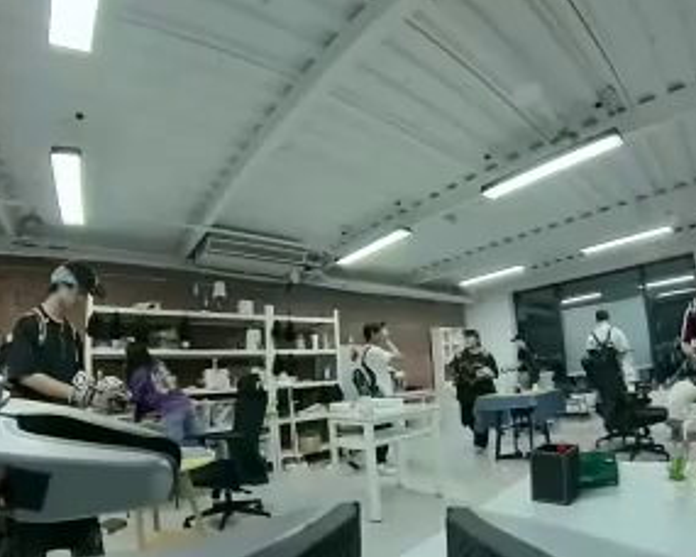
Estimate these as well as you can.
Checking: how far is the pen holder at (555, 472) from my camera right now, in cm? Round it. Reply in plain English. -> The estimated depth of the pen holder at (555, 472) from the camera is 62 cm.
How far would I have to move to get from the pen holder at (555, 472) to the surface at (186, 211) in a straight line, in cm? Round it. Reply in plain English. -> The distance of the pen holder at (555, 472) from the surface at (186, 211) is about 396 cm.
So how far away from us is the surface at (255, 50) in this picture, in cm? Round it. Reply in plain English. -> The z-distance from the camera to the surface at (255, 50) is 200 cm.
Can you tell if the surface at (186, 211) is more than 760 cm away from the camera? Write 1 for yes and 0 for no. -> 0
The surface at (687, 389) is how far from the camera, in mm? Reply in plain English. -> Looking through the camera, the surface at (687, 389) is about 2775 mm away.
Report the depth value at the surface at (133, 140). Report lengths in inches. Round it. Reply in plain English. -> Seen from the camera, the surface at (133, 140) lies at a depth of 104 in.
